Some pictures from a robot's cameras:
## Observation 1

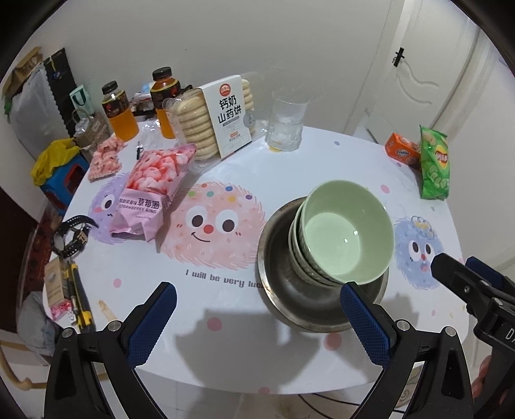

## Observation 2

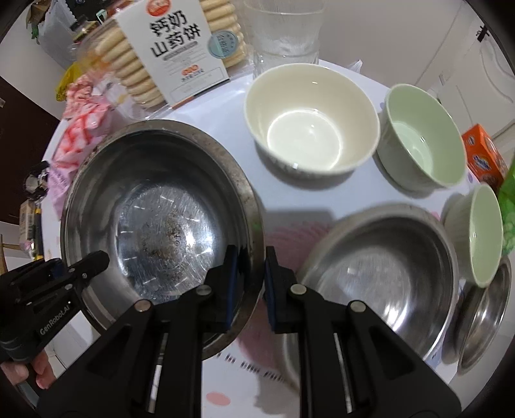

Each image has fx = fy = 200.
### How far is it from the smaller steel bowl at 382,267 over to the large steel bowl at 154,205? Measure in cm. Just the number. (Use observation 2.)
23

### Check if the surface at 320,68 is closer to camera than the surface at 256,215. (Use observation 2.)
No.

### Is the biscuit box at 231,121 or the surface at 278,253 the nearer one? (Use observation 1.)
surface at 278,253

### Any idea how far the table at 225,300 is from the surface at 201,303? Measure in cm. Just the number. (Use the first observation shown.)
4

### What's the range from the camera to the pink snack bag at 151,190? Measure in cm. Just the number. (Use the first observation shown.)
25

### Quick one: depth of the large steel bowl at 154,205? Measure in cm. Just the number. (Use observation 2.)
17

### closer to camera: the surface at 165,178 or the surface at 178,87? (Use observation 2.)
surface at 165,178

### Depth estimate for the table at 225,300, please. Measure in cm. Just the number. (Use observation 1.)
26

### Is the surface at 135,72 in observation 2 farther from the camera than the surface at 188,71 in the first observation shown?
No.

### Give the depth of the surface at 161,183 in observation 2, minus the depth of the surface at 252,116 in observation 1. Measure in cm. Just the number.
-20

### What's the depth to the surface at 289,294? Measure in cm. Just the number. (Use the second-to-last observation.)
26

